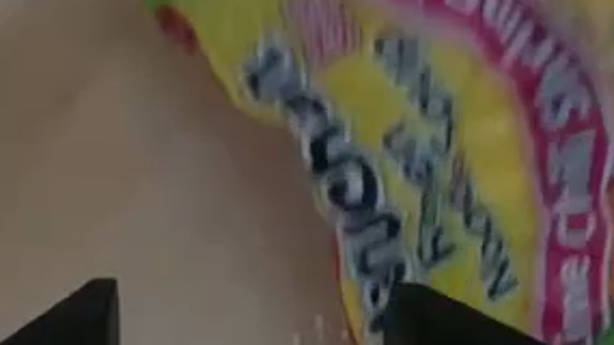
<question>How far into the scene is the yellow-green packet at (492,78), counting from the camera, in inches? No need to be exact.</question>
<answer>~6 in</answer>
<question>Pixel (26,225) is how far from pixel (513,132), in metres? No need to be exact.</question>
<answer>~0.10 m</answer>
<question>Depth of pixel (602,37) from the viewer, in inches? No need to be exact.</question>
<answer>~6 in</answer>
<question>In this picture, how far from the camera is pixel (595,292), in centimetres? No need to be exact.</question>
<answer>~16 cm</answer>
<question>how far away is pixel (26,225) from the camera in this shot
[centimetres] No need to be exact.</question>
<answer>~15 cm</answer>
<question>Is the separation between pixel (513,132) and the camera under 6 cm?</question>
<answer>No</answer>
